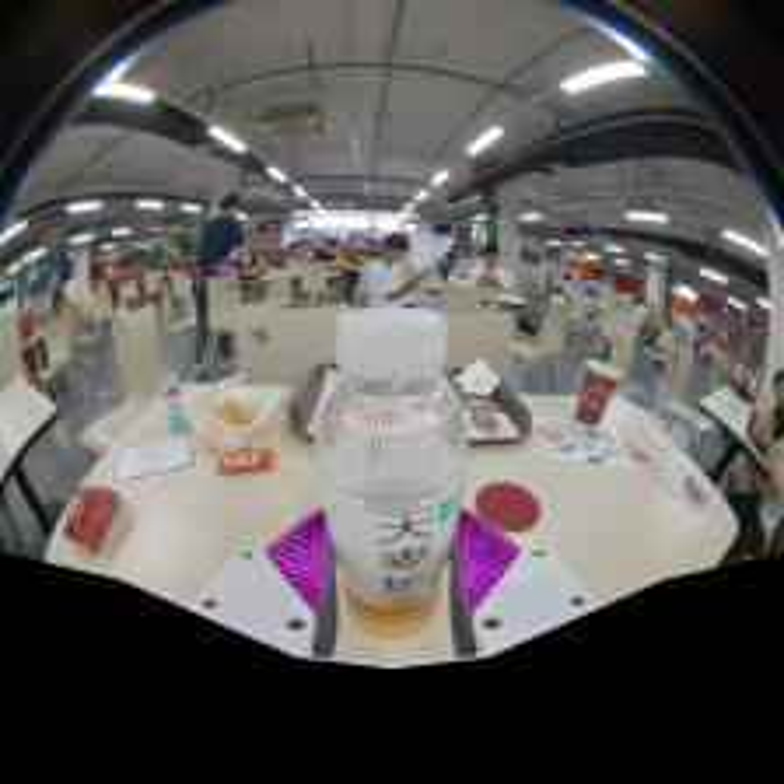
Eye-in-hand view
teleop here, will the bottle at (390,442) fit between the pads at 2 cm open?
No.

